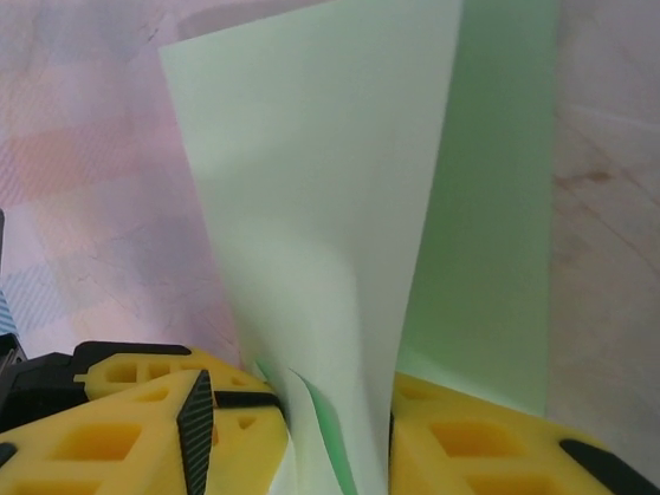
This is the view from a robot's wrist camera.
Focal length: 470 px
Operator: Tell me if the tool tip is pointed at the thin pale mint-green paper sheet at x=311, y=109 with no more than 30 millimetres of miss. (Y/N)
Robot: N
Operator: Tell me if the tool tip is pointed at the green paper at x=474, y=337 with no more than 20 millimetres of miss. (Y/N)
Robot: N
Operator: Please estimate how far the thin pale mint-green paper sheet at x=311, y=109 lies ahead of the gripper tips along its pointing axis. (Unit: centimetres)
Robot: 3.9 centimetres
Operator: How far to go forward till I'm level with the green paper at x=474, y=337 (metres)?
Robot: 0.005 metres
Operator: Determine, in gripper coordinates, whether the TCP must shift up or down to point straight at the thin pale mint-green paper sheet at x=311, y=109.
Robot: up
